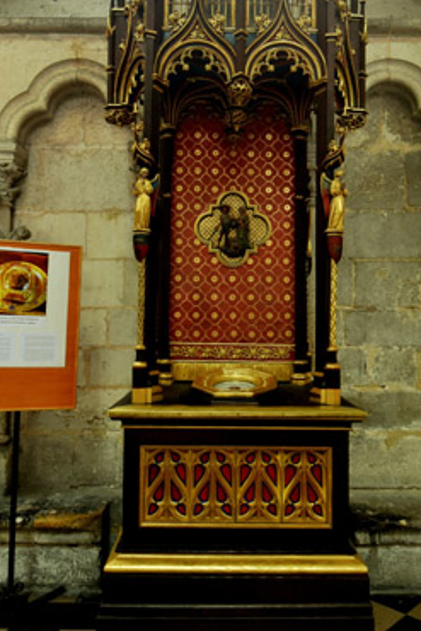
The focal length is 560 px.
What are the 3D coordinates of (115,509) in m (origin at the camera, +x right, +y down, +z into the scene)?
(-0.57, 1.16, 3.43)

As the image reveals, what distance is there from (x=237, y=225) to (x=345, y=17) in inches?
45.2

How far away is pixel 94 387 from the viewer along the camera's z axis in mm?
3678

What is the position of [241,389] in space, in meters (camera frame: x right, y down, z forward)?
(0.15, 0.35, 2.65)

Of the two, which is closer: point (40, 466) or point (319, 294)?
point (319, 294)

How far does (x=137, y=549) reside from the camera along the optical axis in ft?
7.97

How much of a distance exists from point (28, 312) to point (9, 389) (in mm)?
392

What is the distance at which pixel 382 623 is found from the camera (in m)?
2.81

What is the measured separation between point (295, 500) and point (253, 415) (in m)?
0.44

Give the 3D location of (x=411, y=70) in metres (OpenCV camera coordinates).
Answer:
(1.28, -1.55, 3.47)

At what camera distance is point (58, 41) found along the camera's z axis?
11.5 ft

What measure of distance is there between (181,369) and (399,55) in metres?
2.39

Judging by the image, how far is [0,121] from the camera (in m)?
3.50

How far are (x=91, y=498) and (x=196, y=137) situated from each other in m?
2.20

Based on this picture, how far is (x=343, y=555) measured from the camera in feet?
7.86

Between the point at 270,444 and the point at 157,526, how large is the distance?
1.96ft

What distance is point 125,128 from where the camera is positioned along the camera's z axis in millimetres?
3649

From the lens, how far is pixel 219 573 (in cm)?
235

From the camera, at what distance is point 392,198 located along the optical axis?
363cm

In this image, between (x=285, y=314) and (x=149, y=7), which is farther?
(x=285, y=314)

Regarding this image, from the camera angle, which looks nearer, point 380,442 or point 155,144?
point 155,144
